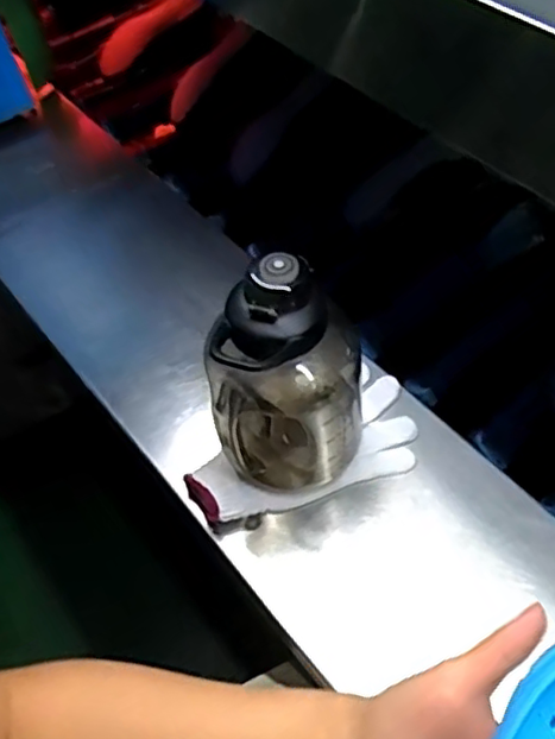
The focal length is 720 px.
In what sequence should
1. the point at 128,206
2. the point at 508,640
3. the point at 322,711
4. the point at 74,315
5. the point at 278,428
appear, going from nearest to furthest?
1. the point at 508,640
2. the point at 322,711
3. the point at 278,428
4. the point at 74,315
5. the point at 128,206

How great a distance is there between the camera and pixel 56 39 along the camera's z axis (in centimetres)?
121.3

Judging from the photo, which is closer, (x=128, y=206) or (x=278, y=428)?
(x=278, y=428)

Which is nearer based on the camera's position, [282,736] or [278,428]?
[282,736]

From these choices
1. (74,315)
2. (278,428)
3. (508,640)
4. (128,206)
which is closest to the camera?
(508,640)

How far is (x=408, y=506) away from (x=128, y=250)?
50.3cm

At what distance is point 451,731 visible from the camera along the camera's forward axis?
1.044 feet

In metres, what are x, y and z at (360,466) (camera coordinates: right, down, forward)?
(0.079, 0.089, 0.670)

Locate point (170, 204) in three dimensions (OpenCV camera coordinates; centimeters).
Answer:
(-14.5, -22.7, 99.7)

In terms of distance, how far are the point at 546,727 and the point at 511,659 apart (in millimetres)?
30

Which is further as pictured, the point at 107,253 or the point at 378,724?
the point at 107,253

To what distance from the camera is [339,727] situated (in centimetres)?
34.3

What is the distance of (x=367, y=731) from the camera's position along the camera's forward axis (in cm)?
32.5

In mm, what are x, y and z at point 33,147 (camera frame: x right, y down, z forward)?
(-337, -310, 1022)

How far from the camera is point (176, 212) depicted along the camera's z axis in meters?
0.993

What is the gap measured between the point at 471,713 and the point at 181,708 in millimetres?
138

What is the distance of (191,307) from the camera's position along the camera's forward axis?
32.62 inches

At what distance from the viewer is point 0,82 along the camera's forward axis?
917 mm

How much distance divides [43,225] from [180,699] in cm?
69.7

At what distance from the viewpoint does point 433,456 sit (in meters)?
0.673

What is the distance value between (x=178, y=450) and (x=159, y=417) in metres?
0.043

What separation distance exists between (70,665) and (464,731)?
199mm

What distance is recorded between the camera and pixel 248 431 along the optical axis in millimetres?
670
